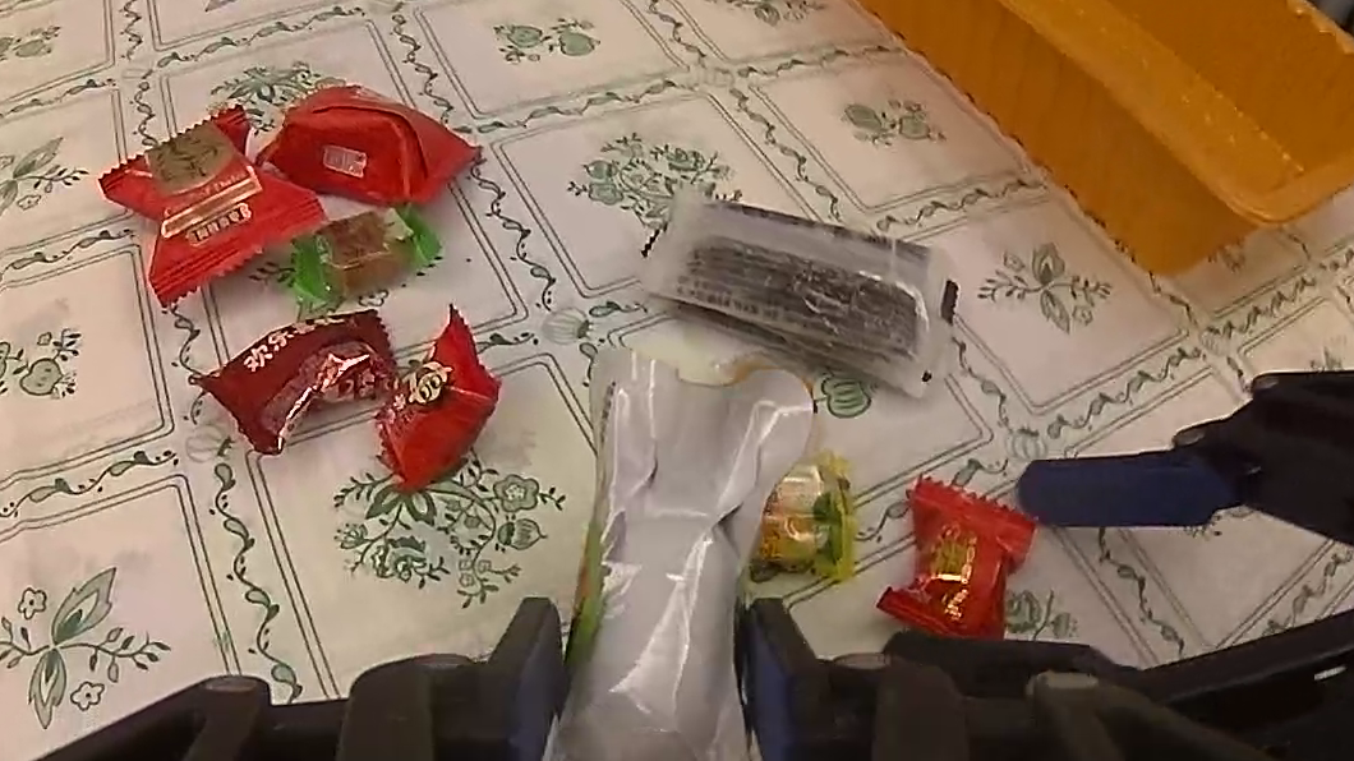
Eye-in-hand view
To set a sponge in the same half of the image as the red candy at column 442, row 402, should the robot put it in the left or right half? Left
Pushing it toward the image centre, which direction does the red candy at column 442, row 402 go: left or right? Right
